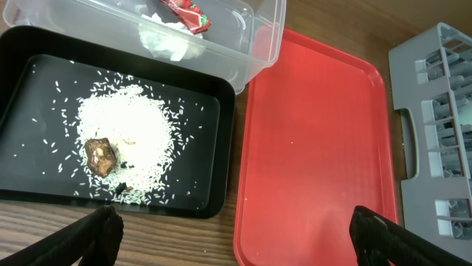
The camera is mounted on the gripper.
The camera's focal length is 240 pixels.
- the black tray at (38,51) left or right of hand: left
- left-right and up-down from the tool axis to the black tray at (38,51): left by 0.24 m / up by 0.04 m
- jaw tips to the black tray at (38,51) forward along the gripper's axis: 0.23 m
